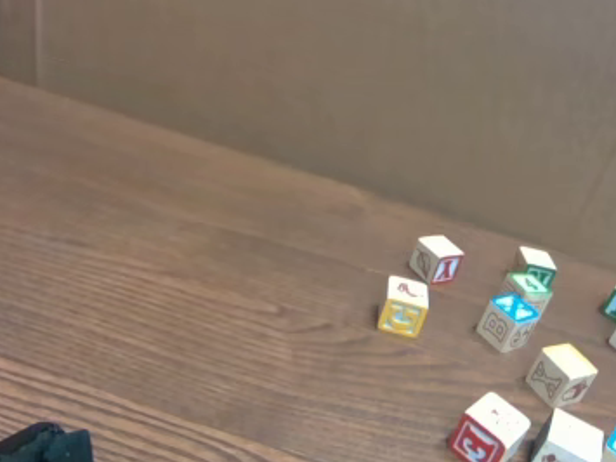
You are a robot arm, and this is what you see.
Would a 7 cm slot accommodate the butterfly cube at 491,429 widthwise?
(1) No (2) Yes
2
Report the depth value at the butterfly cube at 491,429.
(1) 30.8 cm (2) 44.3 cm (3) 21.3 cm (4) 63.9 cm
1
